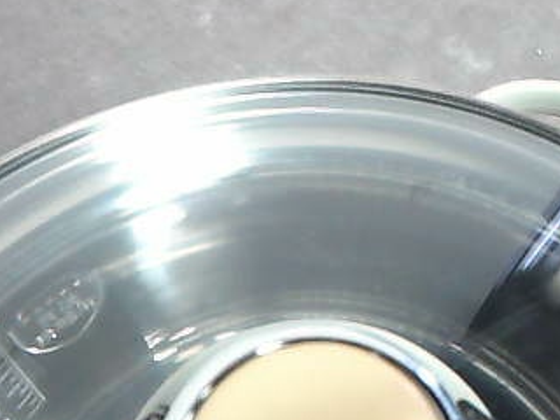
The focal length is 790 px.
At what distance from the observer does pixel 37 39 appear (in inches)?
16.47

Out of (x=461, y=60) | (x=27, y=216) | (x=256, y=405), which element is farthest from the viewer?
(x=461, y=60)

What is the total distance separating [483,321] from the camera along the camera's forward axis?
0.205 meters

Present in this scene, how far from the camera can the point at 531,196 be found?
0.200 metres

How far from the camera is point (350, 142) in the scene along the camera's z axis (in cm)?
20.7

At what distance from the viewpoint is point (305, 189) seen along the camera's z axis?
207mm

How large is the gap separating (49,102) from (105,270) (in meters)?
0.218

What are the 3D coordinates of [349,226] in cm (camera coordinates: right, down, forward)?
(1.8, 0.4, 20.8)

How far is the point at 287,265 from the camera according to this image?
21.0 cm

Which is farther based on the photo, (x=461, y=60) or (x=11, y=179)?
(x=461, y=60)

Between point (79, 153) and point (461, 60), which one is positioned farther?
point (461, 60)

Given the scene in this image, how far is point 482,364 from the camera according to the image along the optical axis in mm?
205

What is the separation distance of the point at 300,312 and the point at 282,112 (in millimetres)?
53

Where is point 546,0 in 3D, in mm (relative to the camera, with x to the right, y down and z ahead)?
(138, -108, 418)

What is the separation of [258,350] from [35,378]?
0.346ft

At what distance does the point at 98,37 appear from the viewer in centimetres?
41.7

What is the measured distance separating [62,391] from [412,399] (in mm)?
120

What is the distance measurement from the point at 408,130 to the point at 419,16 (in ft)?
0.745

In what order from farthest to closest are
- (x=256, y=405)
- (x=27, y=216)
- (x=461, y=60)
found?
(x=461, y=60)
(x=27, y=216)
(x=256, y=405)

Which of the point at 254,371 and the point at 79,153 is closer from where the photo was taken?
the point at 254,371

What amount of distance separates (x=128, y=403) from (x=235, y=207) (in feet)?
0.186

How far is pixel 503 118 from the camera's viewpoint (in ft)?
0.675

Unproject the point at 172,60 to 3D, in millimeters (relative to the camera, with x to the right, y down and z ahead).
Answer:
(-53, -74, 407)
